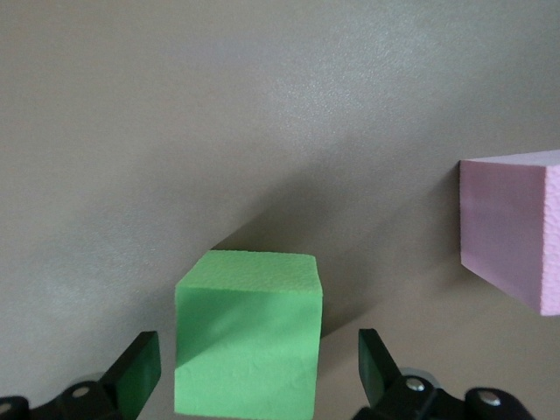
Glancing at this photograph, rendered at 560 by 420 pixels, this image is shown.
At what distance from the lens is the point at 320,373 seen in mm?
210

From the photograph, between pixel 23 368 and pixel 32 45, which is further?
pixel 23 368

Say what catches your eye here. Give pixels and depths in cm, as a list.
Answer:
- green block (247, 331): 13.9 cm

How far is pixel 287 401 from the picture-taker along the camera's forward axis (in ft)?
0.470

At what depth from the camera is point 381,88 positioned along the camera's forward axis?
0.584ft

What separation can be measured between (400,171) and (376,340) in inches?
3.69

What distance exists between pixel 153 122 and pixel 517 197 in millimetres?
179

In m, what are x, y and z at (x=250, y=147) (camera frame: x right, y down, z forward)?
(-0.017, -0.035, 0.185)

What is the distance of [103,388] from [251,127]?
13.4 cm

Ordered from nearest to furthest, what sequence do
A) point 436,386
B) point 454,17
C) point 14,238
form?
point 436,386
point 454,17
point 14,238

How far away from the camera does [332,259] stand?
19.6 cm

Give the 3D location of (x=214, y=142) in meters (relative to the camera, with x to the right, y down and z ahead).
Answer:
(-0.037, -0.038, 0.185)

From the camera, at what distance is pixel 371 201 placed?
7.46 inches

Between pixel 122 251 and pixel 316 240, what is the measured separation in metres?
0.114

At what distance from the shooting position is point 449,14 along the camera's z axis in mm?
171

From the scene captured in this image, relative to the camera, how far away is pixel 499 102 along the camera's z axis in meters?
0.178

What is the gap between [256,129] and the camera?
18.4cm

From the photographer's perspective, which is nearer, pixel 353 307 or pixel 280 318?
pixel 280 318
